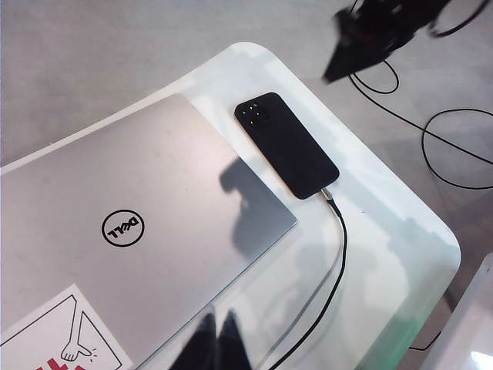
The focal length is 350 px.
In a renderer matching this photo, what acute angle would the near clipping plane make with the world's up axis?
58 degrees
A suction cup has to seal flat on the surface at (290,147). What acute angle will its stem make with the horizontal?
88 degrees
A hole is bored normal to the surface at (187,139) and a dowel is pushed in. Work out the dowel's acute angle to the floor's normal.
1 degree
